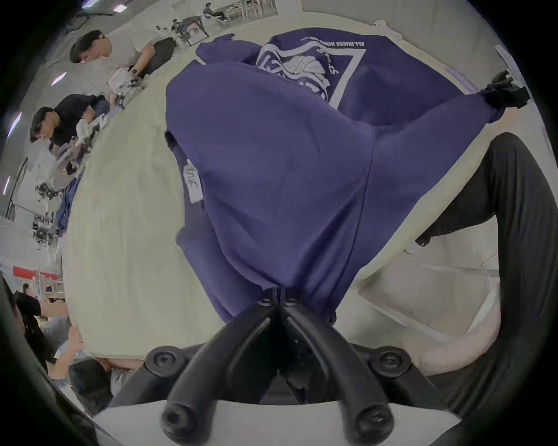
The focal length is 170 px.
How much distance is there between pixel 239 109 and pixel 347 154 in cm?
8.7

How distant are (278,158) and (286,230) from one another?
51 millimetres

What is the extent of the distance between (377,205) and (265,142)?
0.094 m

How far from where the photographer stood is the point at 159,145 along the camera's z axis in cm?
21.9

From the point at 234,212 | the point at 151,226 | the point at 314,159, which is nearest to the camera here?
the point at 314,159

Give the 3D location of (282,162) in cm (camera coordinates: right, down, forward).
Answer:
(0.2, -4.3, 11.1)

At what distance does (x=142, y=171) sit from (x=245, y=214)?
0.244 m

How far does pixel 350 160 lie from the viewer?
0.105m

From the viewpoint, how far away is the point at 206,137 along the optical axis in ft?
0.375

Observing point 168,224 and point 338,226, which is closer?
point 338,226

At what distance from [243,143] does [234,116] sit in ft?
0.083

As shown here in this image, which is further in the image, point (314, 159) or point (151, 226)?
point (151, 226)

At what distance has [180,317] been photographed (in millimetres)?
197

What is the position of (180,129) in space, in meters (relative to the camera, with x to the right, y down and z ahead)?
(-0.090, -0.086, 0.117)

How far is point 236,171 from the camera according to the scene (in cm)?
11.7

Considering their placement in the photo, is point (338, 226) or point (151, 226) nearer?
point (338, 226)

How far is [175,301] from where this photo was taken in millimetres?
197

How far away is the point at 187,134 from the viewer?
0.384 ft

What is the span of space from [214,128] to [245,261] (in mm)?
109

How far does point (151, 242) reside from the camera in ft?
0.621

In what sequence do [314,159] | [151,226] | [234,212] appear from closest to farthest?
[314,159] → [234,212] → [151,226]

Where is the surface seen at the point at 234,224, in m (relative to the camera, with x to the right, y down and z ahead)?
(-0.035, 0.001, 0.127)

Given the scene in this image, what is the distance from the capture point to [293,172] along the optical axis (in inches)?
4.37
